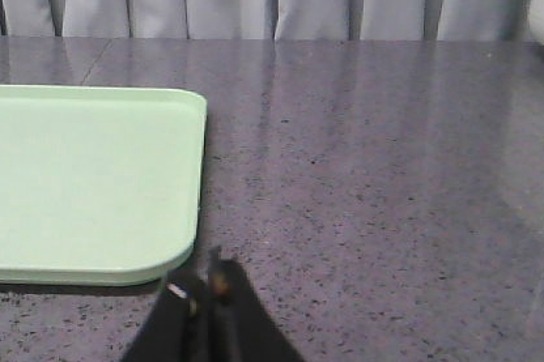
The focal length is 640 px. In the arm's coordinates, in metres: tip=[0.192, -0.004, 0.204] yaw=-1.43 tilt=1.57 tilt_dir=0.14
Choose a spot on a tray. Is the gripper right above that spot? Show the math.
Tray: at (7, 183)
Going straight down, the gripper lands: below the image
Error right in the image: about -0.119 m
Error up in the image: about 0.254 m
Image right, in the arm's axes = (cos(yaw), sin(yaw)) = (cos(-1.43), sin(-1.43)) = (0.140, -0.990)
Image up, in the arm's axes = (-sin(yaw), cos(yaw)) = (0.990, 0.140)
Move = error right * image right + error up * image up = -0.119 * (0.140, -0.990) + 0.254 * (0.990, 0.140) = (0.235, 0.153) m
New position = tip + move = (0.192, -0.004) + (0.235, 0.153) = (0.427, 0.149) m
Distance to move = sqrt(0.235^2 + 0.153^2) = 0.280 m
Lined up (within 0.02 m)? 0.280 >= 0.02, so no
